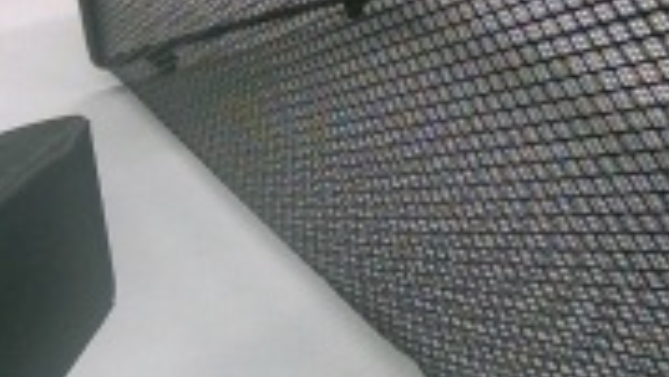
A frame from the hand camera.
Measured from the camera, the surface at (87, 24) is 13.5 inches away.
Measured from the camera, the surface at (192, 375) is 9.1 inches away.
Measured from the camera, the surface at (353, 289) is 9.8 inches away.
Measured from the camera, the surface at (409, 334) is 9.0 inches away.
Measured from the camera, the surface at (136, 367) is 9.2 inches away.
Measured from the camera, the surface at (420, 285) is 8.5 inches away.
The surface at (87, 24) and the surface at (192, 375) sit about 6.9 inches from each other.
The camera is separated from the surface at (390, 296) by 9.0 inches.
